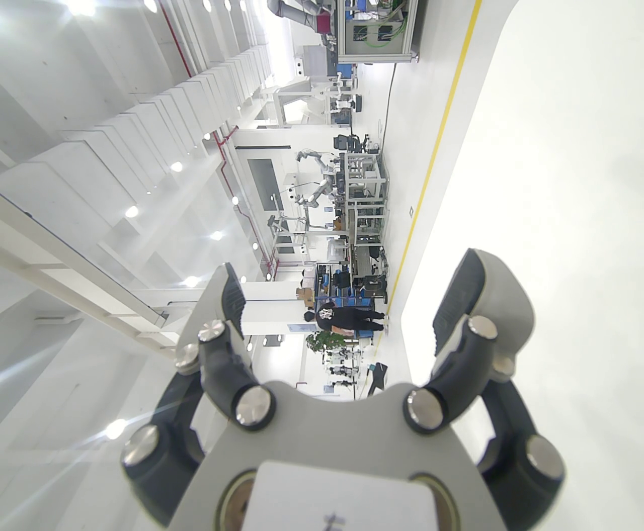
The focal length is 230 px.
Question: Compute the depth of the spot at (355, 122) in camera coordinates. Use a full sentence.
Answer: From the lens, the spot at (355, 122) is about 21.7 ft away.

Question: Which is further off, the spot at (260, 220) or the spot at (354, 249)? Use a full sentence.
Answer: Comparing the spot at (260, 220) with the spot at (354, 249), the object at greater depth is the spot at (260, 220).

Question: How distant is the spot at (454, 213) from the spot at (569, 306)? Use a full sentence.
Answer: The distance from the spot at (569, 306) to the spot at (454, 213) is 1.0 ft.

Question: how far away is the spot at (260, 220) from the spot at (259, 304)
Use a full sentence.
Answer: Measured point to point, the spot at (259, 304) and the spot at (260, 220) are 8.7 ft apart.

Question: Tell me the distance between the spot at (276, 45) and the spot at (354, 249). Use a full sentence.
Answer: The actual distance between the spot at (276, 45) and the spot at (354, 249) is close to 19.0 ft.

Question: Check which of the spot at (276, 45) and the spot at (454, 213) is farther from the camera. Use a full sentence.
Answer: Of the spot at (276, 45) and the spot at (454, 213), the camera is farther from the spot at (276, 45).

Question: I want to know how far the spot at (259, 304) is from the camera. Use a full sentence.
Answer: The z-distance from the camera to the spot at (259, 304) is 19.4 ft.

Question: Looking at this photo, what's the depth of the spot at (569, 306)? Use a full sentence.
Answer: The camera sees the spot at (569, 306) at a depth of 0.8 ft.

